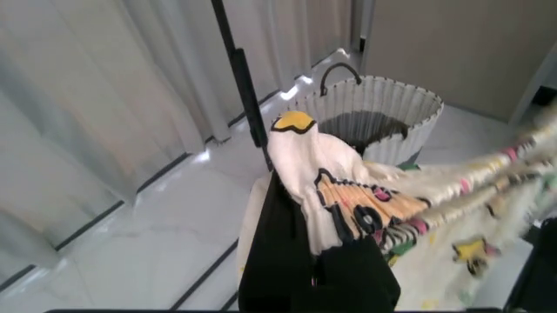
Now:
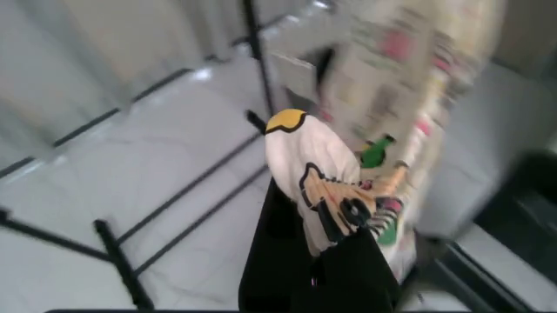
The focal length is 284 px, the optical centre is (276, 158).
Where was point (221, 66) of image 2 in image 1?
[220, 146]
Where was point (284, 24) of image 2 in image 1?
[275, 99]
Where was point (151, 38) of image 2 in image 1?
[153, 130]
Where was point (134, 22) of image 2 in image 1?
[137, 118]
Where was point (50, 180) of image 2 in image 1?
[52, 288]
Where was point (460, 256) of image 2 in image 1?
out of view
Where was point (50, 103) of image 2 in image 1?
[54, 206]
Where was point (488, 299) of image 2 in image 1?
out of view
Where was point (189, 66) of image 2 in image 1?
[190, 150]
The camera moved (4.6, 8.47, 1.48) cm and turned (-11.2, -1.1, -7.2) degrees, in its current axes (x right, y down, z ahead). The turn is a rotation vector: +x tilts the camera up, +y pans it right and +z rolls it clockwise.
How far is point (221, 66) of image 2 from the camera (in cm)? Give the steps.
In image 1: (220, 146)
Lens distortion: small
Without the rotation = (220, 146) rotated by (11.2, 1.1, 7.2) degrees = (230, 83)
Disparity in y = 83 - 66 = 17 px
Pixels from centre = 83 - 158 = -75 px
Depth = (focal length * move down - pixels from centre * move ahead) / disparity = (284 * 8.47 - (-75) * 1.48) / 17 = (2405.48 - (-111)) / 17 = 2516.48 / 17 = 148.0 cm
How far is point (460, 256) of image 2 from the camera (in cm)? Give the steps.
In image 1: out of view, so can't triangulate
Estimated depth ≈ 44.0 cm
